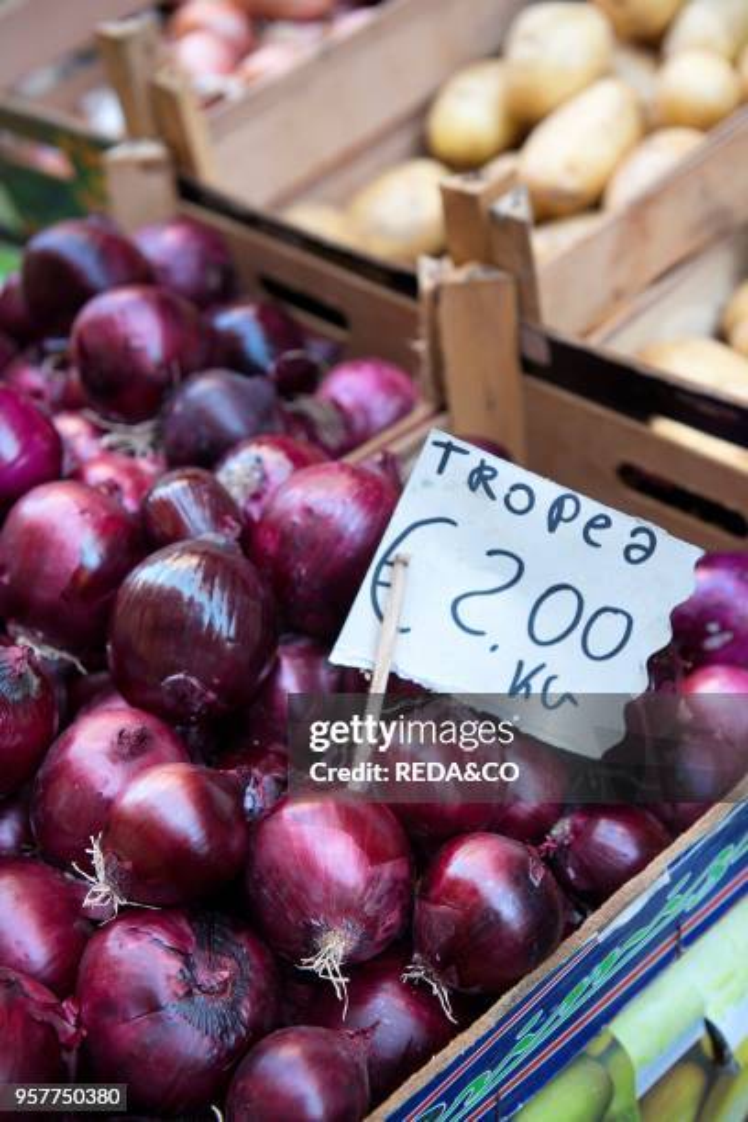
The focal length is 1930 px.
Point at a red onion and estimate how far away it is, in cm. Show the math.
Pixel: (173, 1005)
Opposite edges: (123, 1082), (230, 921)
Apparent size = √((230 - 123)² + (1082 - 921)²) = 193 px
Real size ≈ 7.4 cm
Distance from the camera = focal length · real size / apparent size = 1930 · 7.4 / 193 = 74.0 cm
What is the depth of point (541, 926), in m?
0.753
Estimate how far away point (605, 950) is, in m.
0.765
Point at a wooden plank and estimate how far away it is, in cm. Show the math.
Pixel: (483, 356)
Opposite edges: (470, 266), (514, 457)
Apparent size = √((514 - 470)² + (457 - 266)²) = 196 px
Real size ≈ 10.8 cm
Distance from the camera = focal length · real size / apparent size = 1930 · 10.8 / 196 = 106.3 cm
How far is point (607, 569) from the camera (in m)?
0.795
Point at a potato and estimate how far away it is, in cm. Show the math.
Pixel: (580, 149)
Opposite edges: (534, 209), (627, 87)
Apparent size = √((627 - 534)² + (209 - 87)²) = 153 px
Real size ≈ 10.7 cm
Distance from the camera = focal length · real size / apparent size = 1930 · 10.7 / 153 = 135.0 cm
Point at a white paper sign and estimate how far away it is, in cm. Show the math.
Pixel: (519, 594)
Opposite edges: (384, 539), (662, 646)
Apparent size = √((662 - 384)² + (646 - 539)²) = 298 px
Real size ≈ 12.4 cm
Distance from the camera = focal length · real size / apparent size = 1930 · 12.4 / 298 = 80.3 cm
